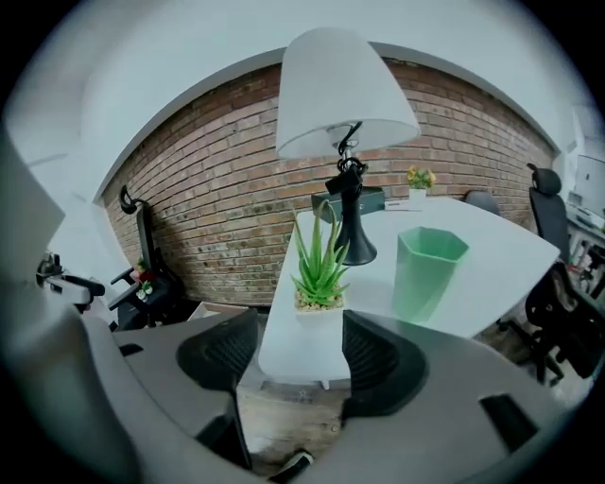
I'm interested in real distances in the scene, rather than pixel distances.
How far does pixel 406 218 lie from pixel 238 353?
20.31 inches

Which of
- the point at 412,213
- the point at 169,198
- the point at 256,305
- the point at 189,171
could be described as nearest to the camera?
the point at 412,213

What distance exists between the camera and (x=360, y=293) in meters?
0.195

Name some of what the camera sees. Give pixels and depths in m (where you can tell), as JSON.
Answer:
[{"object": "faceted green cup", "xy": [425, 270]}, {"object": "white pot", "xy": [321, 322], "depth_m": 0.166}, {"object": "white-shaded black-stemmed lamp", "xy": [344, 90]}]

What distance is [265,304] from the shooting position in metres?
1.044

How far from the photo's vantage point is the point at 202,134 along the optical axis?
556 mm

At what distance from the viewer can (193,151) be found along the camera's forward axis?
59.6 cm

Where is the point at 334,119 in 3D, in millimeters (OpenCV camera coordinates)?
(31, -113, 107)

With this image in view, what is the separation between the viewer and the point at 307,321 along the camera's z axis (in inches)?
6.72

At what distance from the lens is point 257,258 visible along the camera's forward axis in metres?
0.849

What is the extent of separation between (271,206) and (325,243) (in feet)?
1.459

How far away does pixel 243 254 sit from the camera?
0.848 m

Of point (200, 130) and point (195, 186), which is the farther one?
point (195, 186)

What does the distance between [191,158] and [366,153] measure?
902 millimetres

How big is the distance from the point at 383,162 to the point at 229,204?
79.7 centimetres

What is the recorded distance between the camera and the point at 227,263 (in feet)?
2.932

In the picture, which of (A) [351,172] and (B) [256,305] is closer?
(A) [351,172]

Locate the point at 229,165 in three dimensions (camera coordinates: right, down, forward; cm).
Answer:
(-35.8, -37.9, 62.5)
